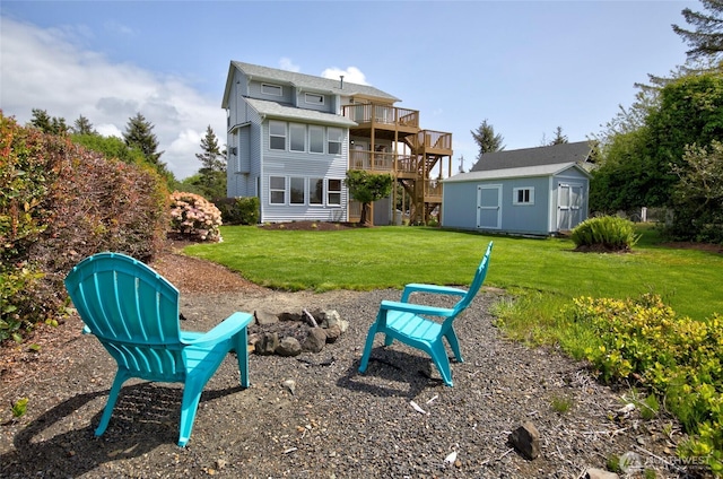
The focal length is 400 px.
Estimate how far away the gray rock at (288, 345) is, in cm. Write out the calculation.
Edge pixels: (275, 348), (301, 348)
Real size: about 23.4 cm
Size in pixels = 301 - 275 = 26 px
Distance from the camera = focal length * real size / size in pixels = 400 * 23.4 / 26 = 360.0 cm
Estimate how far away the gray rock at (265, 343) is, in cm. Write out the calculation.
Edge pixels: (255, 343), (279, 343)
Real size: about 21.1 cm
Size in pixels = 279 - 255 = 24 px
Distance from the camera = focal length * real size / size in pixels = 400 * 21.1 / 24 = 351.7 cm
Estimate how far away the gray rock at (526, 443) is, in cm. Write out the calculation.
Edge pixels: (526, 421), (526, 459)
Real size: about 20.8 cm
Size in pixels = 459 - 421 = 38 px
Distance from the camera = focal length * real size / size in pixels = 400 * 20.8 / 38 = 218.9 cm
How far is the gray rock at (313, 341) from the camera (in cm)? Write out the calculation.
Edge pixels: (314, 327), (314, 352)
Real size: about 23.0 cm
Size in pixels = 352 - 327 = 25 px
Distance from the camera = focal length * real size / size in pixels = 400 * 23.0 / 25 = 368.0 cm
